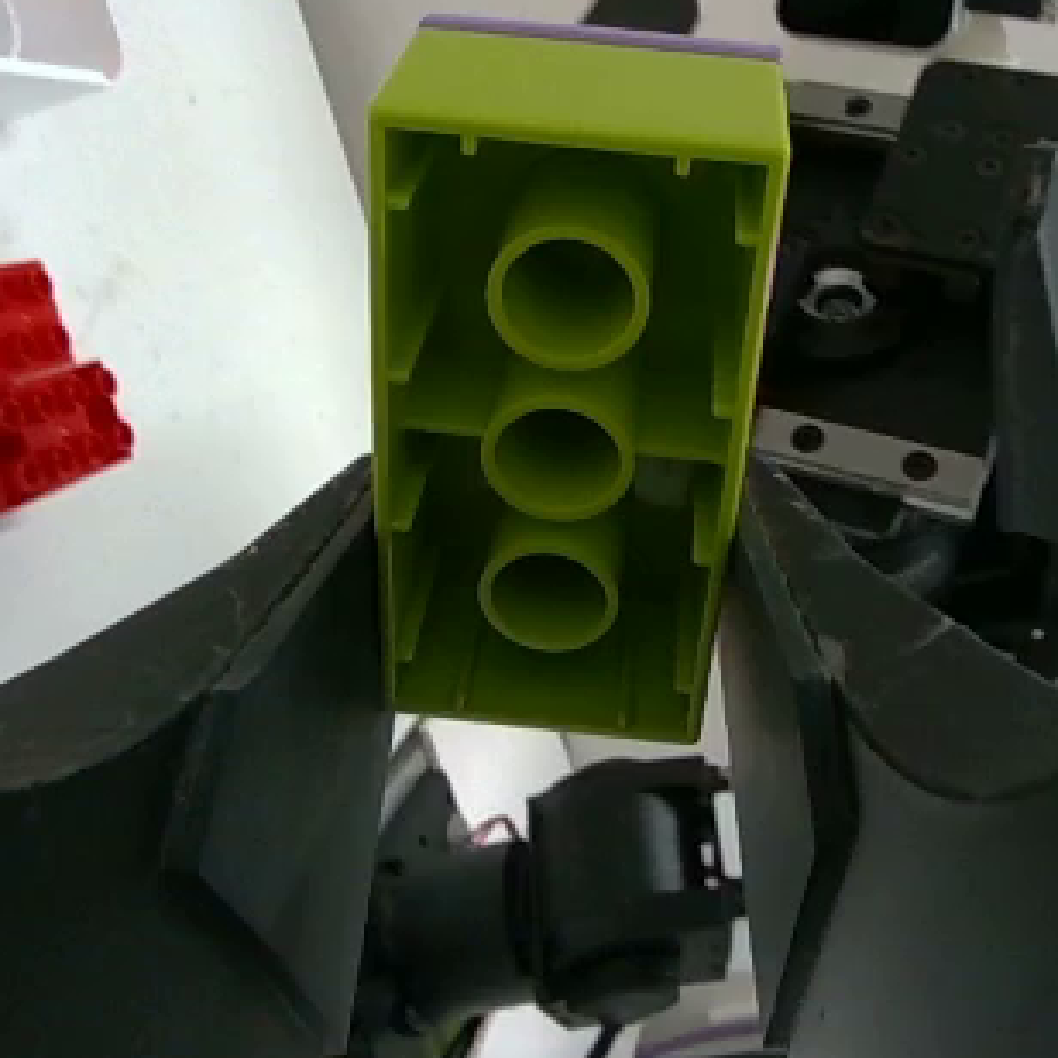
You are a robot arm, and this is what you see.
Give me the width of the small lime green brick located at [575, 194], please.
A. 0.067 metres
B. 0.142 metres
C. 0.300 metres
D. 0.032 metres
D. 0.032 metres
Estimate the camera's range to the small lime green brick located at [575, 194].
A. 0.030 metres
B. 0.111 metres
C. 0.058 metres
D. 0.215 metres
B. 0.111 metres
